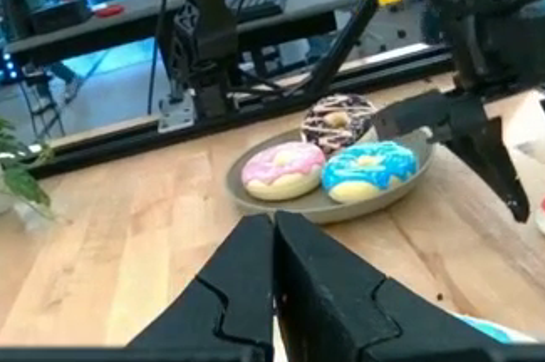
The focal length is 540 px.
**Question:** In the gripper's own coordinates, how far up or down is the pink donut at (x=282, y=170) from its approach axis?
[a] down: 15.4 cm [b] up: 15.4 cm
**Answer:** [a] down: 15.4 cm

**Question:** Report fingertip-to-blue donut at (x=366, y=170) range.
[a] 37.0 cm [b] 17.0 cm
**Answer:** [a] 37.0 cm

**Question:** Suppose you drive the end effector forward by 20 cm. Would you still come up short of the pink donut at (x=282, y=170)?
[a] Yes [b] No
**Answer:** [a] Yes

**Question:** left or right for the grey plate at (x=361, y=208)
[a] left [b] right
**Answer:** [b] right

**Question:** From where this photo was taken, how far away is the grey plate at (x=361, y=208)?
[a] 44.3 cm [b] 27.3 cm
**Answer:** [a] 44.3 cm

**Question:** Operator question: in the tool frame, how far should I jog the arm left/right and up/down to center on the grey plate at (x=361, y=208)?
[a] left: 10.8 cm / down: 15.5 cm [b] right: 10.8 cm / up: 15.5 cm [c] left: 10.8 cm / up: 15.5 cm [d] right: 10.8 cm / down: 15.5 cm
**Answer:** [d] right: 10.8 cm / down: 15.5 cm

